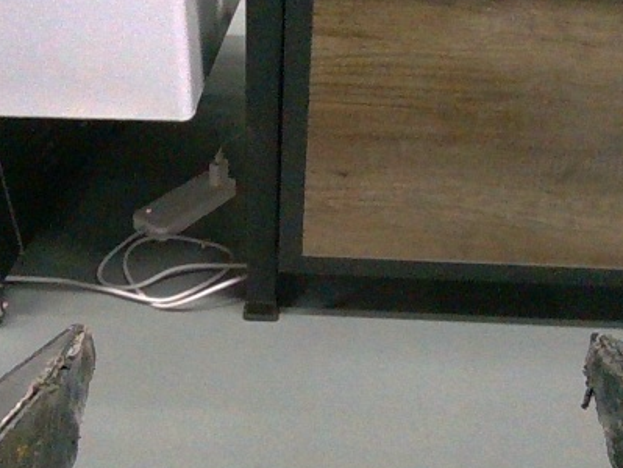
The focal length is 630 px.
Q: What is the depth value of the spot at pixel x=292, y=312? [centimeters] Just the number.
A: 90.1
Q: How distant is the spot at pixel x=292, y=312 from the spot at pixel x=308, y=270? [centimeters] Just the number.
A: 8.9
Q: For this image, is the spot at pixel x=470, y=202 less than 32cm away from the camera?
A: Nope
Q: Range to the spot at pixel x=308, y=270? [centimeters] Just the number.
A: 84.3
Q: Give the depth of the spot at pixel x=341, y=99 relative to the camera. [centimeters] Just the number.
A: 70.3
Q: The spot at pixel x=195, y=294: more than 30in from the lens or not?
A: Yep
